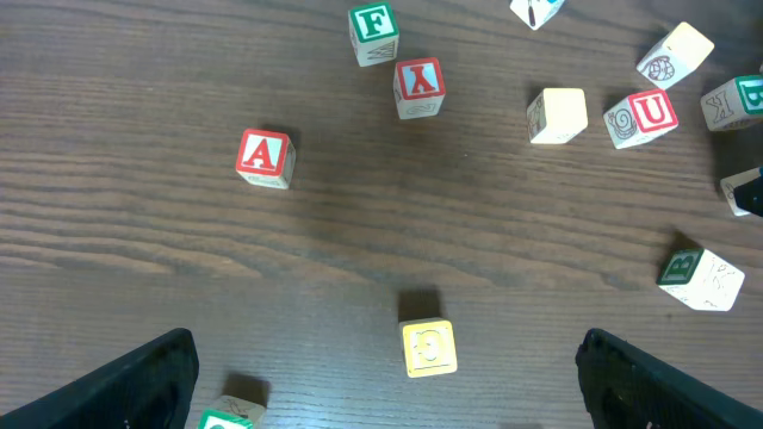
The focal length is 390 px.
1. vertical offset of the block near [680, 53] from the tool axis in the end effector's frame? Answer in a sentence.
The gripper's vertical error to the block near [680, 53], expressed in its own frame, is 0.06 m up.
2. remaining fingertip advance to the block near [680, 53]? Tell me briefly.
About 0.23 m, forward only.
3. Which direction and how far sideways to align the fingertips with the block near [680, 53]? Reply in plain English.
0.22 m to the right to line up with the block near [680, 53].
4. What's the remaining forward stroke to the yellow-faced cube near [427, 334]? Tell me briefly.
The yellow-faced cube near [427, 334]: 0.11 m.
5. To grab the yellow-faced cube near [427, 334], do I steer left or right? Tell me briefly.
Easy: right.
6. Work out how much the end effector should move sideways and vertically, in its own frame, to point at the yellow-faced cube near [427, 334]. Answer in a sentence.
The in-plane displacement from the gripper axis to the yellow-faced cube near [427, 334] amounts to 0.03 m to the right and 0.09 m down.
